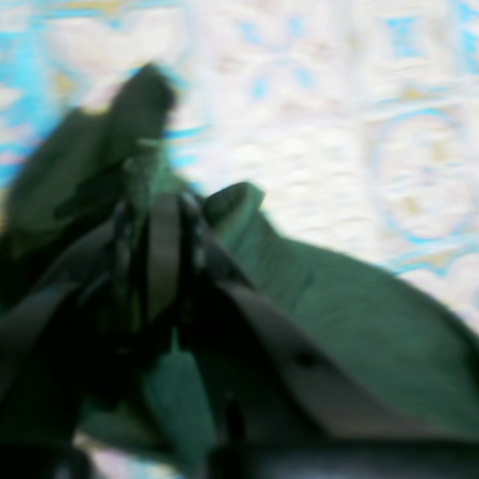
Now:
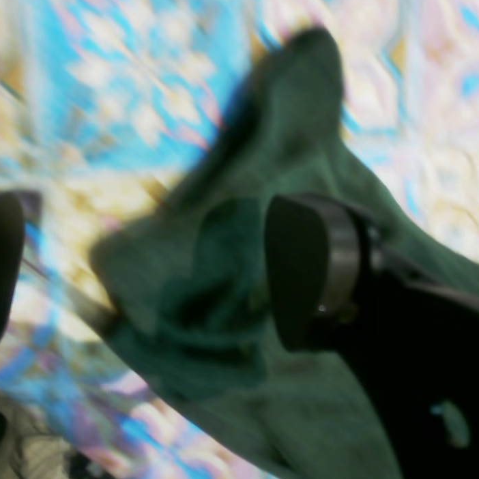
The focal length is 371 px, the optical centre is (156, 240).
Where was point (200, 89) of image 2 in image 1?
[7, 115]
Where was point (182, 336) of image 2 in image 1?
hidden
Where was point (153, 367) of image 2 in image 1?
out of view
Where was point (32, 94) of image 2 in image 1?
out of view
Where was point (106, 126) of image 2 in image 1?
out of view
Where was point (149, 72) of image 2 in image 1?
out of view
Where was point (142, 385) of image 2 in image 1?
out of view
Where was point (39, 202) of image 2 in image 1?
out of view
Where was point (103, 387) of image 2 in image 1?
out of view
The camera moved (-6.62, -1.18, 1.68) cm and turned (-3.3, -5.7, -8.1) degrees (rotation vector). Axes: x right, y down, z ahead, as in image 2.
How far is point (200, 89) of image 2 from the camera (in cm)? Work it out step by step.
Match in image 1: (7, 115)
Lens distortion: small
Corrected for the turn = (7, 115) rotated by (3.3, 5.7, 8.1) degrees = (66, 78)
Parallax in x = 66 - 200 = -134 px
Pixels from centre = 66 - 156 = -90 px
Depth = (focal length * move right - pixels from centre * move ahead) / parallax = (371 * (-6.62) - (-90) * 1.68) / (-134) = (-2456.02 - (-151.2)) / (-134) = -2304.82 / (-134) = 17.2 cm
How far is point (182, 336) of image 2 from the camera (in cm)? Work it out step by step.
Match in image 1: hidden, so can't triangulate
Depth ≈ 15.3 cm
